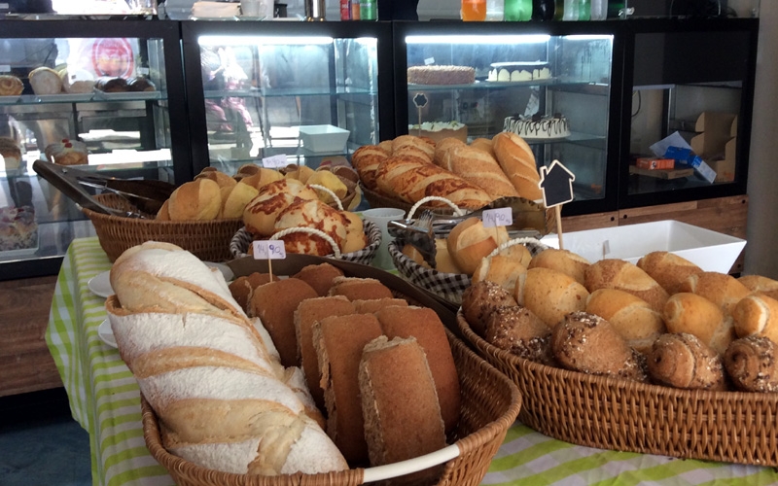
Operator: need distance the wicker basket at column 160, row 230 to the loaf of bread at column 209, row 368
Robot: 83 centimeters
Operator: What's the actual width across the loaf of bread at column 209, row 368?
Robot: 16 centimeters
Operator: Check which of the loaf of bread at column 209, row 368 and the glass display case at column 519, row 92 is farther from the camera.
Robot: The glass display case
